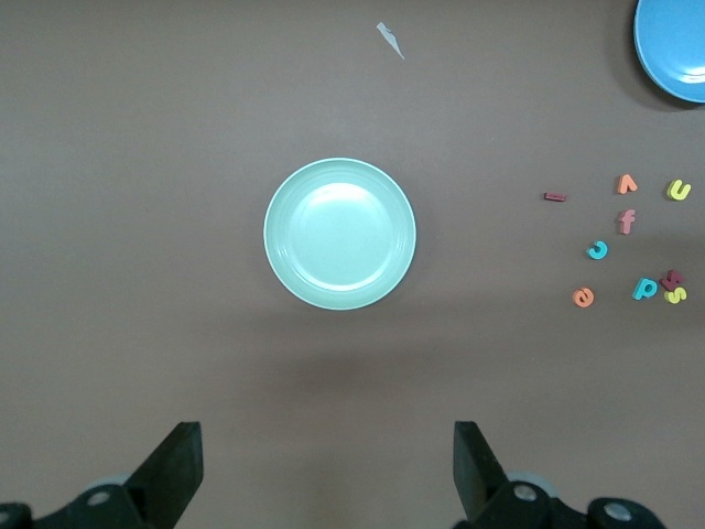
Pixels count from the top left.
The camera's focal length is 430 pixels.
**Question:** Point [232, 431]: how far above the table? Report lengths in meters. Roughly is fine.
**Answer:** 0.00 m

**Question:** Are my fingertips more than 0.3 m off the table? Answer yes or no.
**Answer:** Yes

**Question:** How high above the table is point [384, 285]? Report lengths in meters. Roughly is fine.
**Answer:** 0.02 m

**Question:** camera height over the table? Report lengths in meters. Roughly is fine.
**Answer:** 0.58 m

